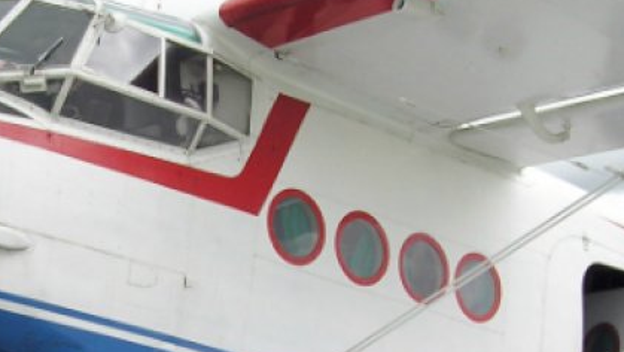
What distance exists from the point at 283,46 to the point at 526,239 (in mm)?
1556

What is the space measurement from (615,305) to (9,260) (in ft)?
15.5

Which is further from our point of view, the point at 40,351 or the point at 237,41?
the point at 237,41

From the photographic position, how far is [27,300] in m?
5.01

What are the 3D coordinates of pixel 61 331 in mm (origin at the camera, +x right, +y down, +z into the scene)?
(-1099, 685, 5101)

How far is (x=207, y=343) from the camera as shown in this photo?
556cm

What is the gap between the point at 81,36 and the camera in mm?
5425

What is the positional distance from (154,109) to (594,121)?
2.89 meters

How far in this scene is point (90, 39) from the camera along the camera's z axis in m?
5.43

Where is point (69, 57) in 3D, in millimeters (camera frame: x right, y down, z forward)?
(-1109, -546, 5362)

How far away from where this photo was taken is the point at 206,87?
5786mm

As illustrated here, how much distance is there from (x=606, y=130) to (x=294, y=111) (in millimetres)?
2145

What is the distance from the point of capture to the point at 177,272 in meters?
5.49

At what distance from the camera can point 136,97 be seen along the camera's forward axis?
5.48m

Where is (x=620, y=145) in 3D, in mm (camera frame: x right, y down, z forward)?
(1848, -176, 7498)

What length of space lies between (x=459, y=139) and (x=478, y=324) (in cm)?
106

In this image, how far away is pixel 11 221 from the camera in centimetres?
496

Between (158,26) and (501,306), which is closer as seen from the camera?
(158,26)

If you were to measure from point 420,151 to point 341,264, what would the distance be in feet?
3.26

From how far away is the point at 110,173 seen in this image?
530 centimetres
